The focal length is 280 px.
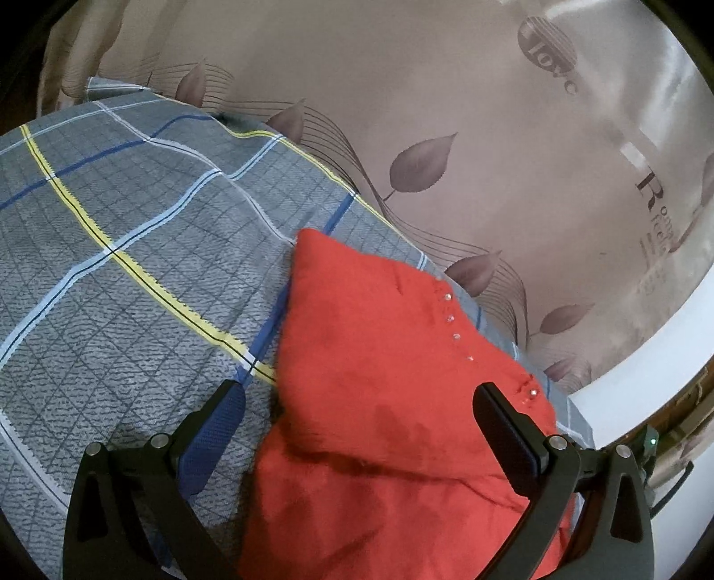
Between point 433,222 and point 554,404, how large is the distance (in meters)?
0.366

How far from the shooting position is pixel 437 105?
224 mm

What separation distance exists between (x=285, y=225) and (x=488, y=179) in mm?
225

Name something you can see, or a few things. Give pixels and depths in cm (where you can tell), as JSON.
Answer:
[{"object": "beige curtain", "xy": [446, 112], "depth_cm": 22.7}, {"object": "grey checked bedsheet", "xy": [134, 268], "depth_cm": 10.9}, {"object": "small red knitted garment", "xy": [379, 379]}]

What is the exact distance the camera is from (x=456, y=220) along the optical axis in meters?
0.302

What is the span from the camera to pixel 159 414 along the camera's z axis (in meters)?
0.081

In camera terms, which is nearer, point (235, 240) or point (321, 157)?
point (235, 240)

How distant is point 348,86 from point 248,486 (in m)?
0.333

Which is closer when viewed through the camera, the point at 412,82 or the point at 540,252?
the point at 412,82

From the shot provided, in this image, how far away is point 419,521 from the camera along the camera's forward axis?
0.108 metres

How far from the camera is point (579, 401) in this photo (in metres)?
0.436

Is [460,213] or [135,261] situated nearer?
[135,261]

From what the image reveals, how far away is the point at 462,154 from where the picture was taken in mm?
254

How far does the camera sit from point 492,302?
345 mm

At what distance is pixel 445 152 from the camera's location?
25.8 cm

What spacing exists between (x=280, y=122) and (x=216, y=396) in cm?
30.1

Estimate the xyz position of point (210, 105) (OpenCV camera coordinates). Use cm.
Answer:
(-19.1, -25.4, 24.9)

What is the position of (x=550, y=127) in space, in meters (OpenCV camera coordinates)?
(0.212, -0.191, 0.200)
